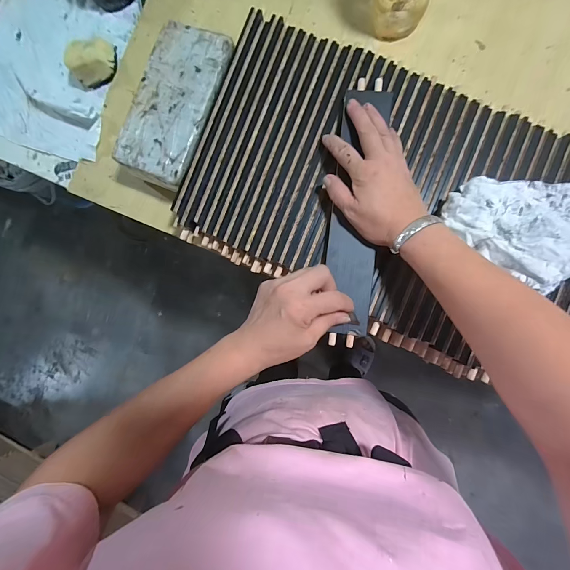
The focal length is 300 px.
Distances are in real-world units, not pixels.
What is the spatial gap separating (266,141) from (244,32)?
152mm

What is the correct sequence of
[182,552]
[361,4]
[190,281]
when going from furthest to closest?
[190,281], [361,4], [182,552]

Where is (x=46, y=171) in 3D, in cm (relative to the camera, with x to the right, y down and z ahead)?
(-39.4, -18.8, 48.9)

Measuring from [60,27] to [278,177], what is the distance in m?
0.480

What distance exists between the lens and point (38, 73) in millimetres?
484

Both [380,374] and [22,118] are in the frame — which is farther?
[380,374]

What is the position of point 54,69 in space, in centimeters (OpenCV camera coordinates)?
(-38.2, -35.6, 48.9)

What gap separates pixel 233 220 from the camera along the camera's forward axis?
0.378 m

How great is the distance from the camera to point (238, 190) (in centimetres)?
38.0

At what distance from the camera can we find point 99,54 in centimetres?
44.9

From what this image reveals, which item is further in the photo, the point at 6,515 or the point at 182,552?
the point at 6,515

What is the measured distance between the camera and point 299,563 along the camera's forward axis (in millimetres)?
165

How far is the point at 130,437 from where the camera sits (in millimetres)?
268

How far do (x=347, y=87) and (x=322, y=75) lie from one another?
3.6cm

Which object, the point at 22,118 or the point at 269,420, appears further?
the point at 22,118

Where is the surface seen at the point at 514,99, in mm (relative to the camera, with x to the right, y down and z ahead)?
(307, -248, 395)

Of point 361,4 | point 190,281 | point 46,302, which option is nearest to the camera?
point 361,4

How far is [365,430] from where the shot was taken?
0.322m

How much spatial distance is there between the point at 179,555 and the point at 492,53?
630 mm

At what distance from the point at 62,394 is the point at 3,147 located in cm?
129.3

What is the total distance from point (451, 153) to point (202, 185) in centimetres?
30.9

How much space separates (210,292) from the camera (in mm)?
1287

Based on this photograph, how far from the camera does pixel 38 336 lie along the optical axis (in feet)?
4.719
